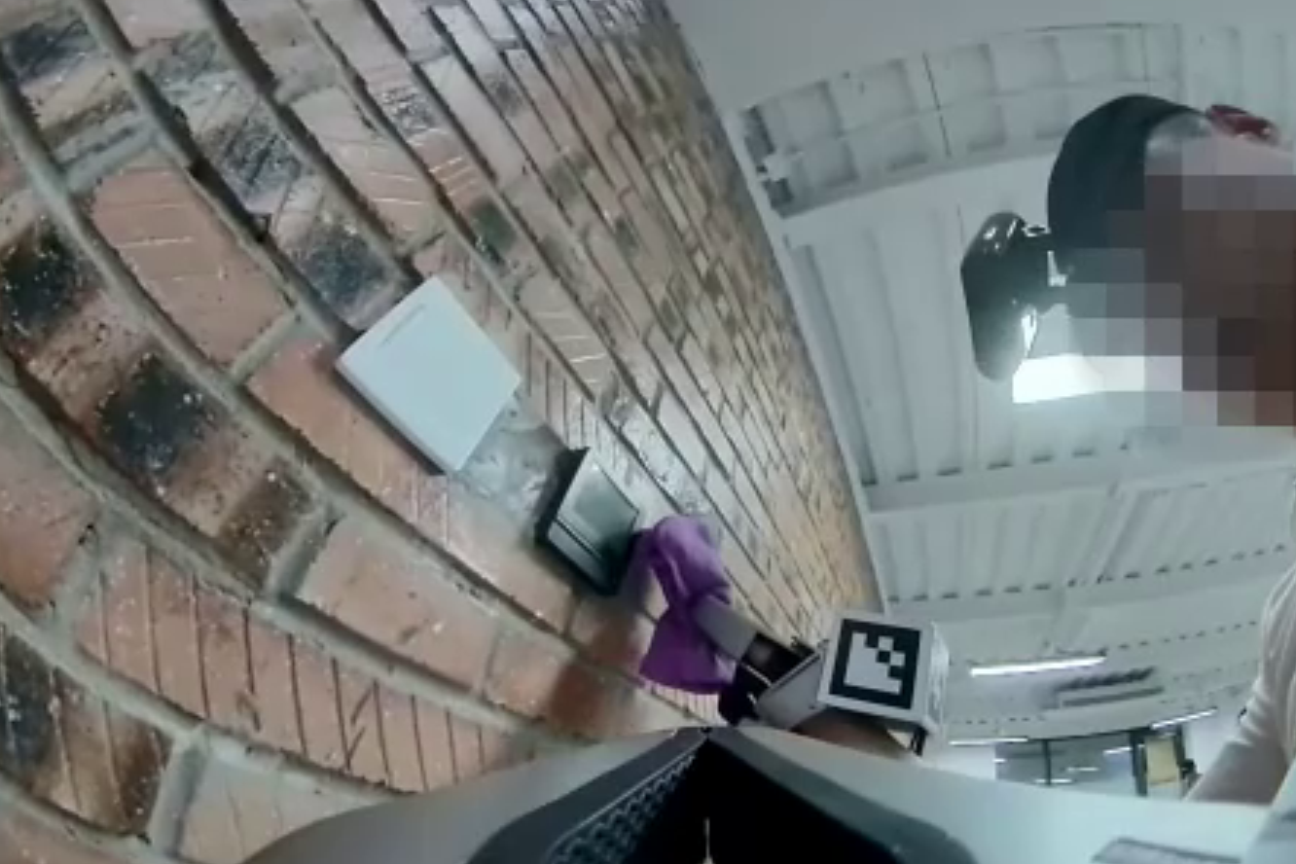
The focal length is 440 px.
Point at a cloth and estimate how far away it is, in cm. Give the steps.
Location: (675, 550)
Edges: (680, 517), (689, 689)
Size in the image = √((689 - 680)² + (689 - 517)²) = 172 px
Physical size ≈ 13.9 cm
Depth = focal length × physical size / size in the image = 440 × 13.9 / 172 = 35.6 cm
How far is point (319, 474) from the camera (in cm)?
17.7
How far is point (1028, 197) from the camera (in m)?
0.97
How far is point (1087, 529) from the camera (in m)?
1.76
